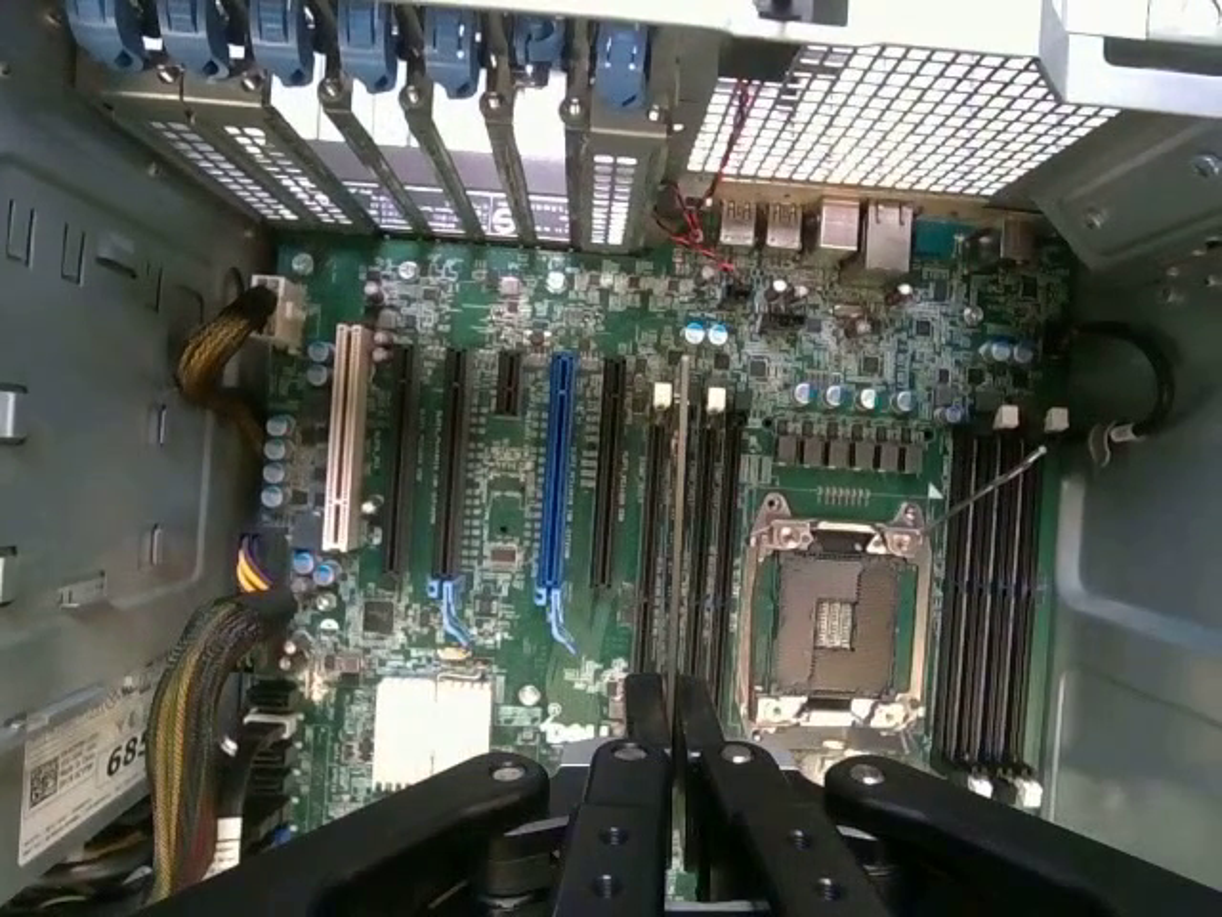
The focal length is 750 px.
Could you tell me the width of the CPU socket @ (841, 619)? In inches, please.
approx. 3.0 in
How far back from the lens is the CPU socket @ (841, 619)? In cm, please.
approx. 30.3 cm
